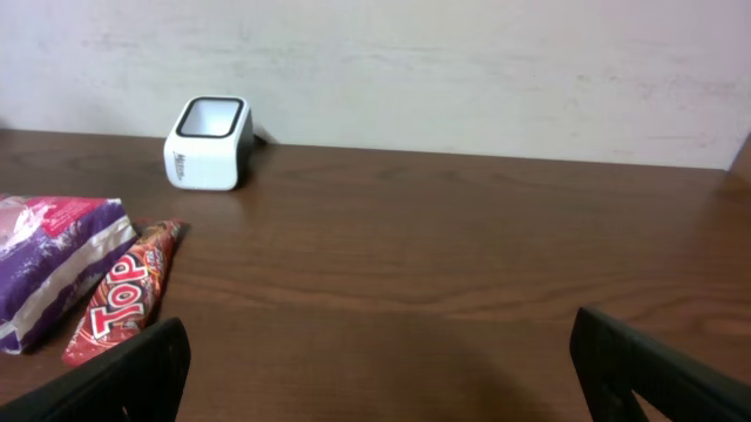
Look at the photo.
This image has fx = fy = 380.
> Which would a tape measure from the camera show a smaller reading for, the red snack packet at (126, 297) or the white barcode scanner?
the red snack packet
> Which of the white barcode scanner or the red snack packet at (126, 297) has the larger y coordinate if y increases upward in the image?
the white barcode scanner
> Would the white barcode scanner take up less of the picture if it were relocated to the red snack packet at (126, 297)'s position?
no
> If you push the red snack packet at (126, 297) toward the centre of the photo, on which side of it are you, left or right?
left
